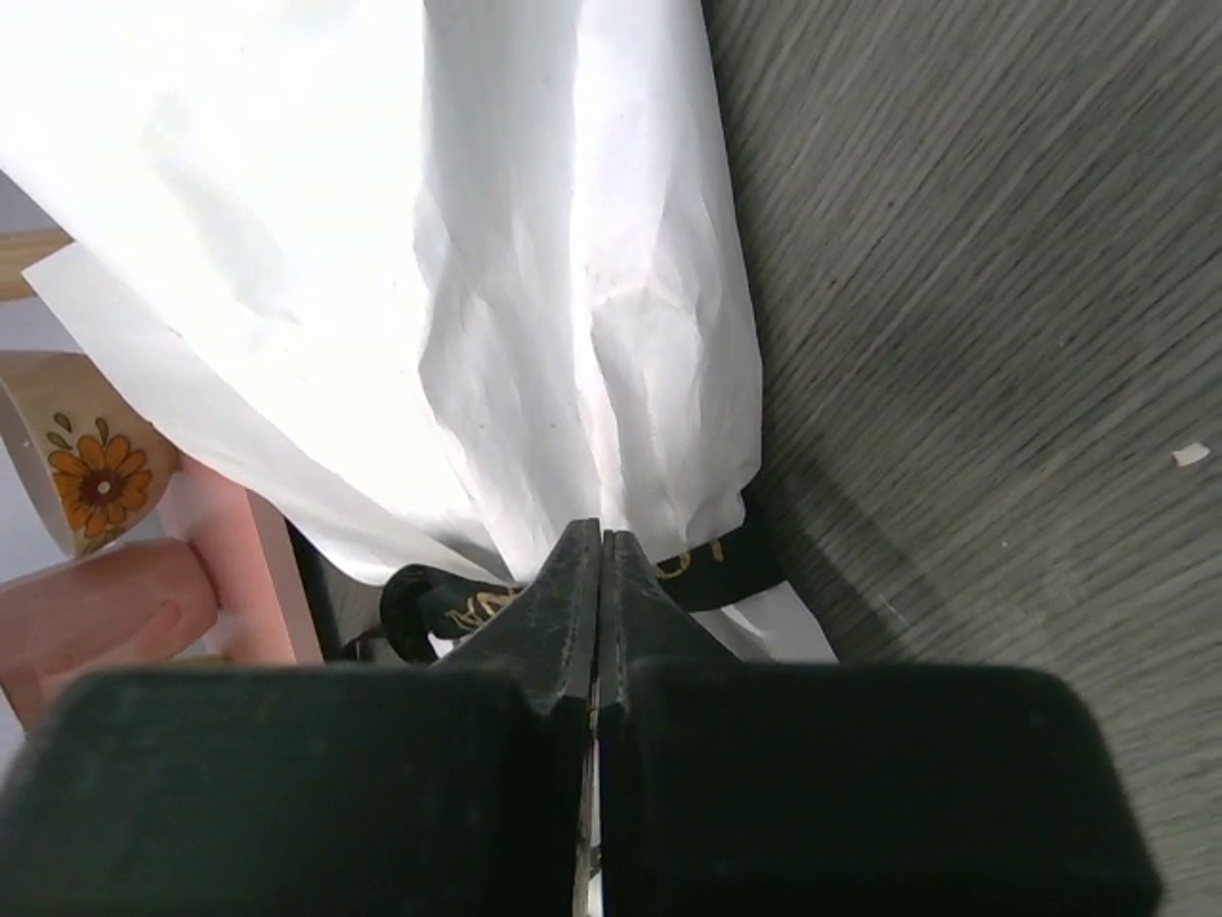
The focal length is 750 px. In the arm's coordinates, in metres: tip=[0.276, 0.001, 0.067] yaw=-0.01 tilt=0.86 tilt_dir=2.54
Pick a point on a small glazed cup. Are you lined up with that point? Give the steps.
Small glazed cup: at (96, 467)
Going straight down, the gripper lands at: (663, 514)
Error right in the picture ≈ -0.320 m
Error up in the picture ≈ -0.081 m (as if seen from straight overhead; perspective puts the point's pixel above the landing spot)
Picture right, in the arm's axes = (cos(yaw), sin(yaw)) = (cos(-0.01), sin(-0.01)) = (1.000, -0.010)
Picture up, in the arm's axes = (-sin(yaw), cos(yaw)) = (0.010, 1.000)
Move = error right × picture right + error up × picture up = -0.320 × (1.000, -0.010) + (-0.081) × (0.010, 1.000) = (-0.321, -0.078) m
Goal = tip + move = (0.276, 0.001) + (-0.321, -0.078) = (-0.045, -0.077) m
Distance to move = √((-0.321)² + (-0.078)²) = 0.330 m
Lined up (within 0.02 m)? 0.330 ≥ 0.02, so no
